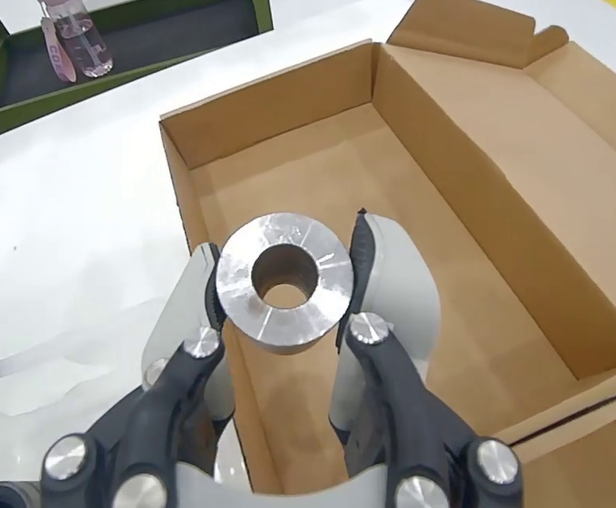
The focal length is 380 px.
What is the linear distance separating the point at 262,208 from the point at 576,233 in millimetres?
239

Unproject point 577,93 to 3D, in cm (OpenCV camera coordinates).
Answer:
(28.5, -16.9, 38.7)

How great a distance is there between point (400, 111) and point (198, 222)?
0.207m

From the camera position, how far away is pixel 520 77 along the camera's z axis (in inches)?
15.52

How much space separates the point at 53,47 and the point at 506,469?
101.9cm

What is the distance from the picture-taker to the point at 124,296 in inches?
12.65

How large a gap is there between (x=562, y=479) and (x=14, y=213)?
529 mm

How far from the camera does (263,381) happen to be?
268 mm

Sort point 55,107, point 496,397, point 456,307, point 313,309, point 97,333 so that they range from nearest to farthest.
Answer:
1. point 313,309
2. point 97,333
3. point 496,397
4. point 456,307
5. point 55,107

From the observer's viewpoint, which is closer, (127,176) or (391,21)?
(127,176)

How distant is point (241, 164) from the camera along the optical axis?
0.371 m

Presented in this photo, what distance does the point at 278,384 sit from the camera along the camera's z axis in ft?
0.874

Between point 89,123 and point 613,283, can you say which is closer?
point 613,283

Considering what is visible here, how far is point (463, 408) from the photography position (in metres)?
0.244

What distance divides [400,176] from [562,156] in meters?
0.129

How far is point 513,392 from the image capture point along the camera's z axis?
24.4 cm

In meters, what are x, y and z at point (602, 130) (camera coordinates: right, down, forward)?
(0.292, -0.123, 0.364)

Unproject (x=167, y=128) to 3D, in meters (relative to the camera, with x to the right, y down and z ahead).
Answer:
(-0.129, -0.113, 0.331)

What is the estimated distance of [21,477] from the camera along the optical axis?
25.5cm

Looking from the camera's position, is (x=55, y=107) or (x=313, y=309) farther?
(x=55, y=107)

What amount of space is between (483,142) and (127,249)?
31.4cm

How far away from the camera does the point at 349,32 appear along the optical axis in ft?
1.492

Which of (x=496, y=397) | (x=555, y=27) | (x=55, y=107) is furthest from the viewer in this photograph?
(x=55, y=107)
